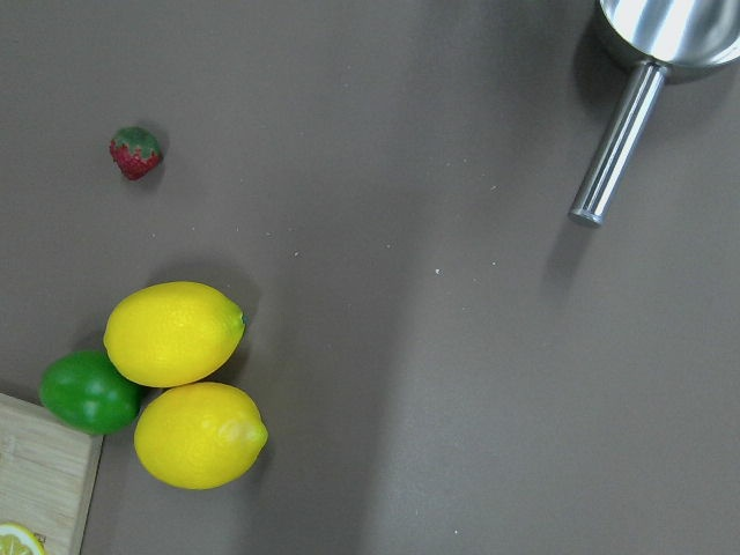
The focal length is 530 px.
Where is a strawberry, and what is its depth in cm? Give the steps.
Position in the image: (134, 149)
Opposite edges: (116, 162), (154, 137)
Apparent size = √((154 - 116)² + (162 - 137)²) = 45 px
Physical size ≈ 3.0 cm
Depth = focal length · physical size / apparent size = 530 · 3.0 / 45 = 35.3 cm
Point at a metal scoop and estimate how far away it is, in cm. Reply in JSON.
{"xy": [674, 41], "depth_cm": 30.5}
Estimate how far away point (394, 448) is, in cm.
36.3
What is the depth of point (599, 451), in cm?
34.3
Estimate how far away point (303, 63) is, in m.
0.366
